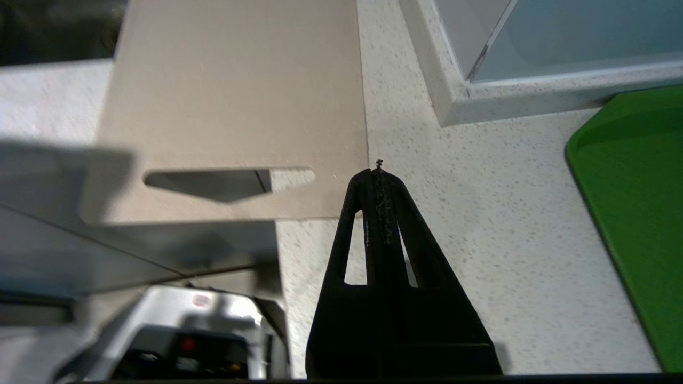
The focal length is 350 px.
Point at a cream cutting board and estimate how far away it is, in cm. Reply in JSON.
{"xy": [236, 94], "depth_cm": 33.6}
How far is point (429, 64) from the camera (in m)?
0.338
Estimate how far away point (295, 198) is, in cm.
30.2
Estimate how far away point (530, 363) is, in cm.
26.6
